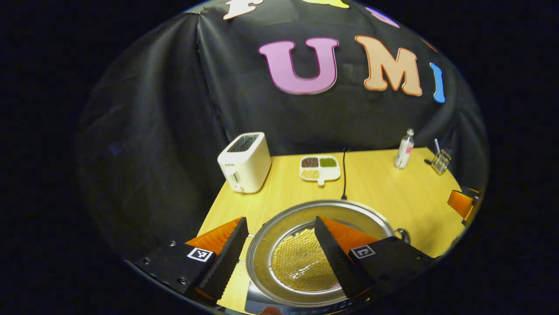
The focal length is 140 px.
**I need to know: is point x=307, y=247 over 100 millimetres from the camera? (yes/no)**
yes

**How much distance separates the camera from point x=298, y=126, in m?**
0.575 metres

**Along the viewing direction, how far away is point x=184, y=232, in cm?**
33.9 centimetres

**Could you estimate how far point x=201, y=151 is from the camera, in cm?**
49.9 centimetres

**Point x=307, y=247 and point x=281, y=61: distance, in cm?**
62.7 centimetres

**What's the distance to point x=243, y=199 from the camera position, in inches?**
18.3 inches

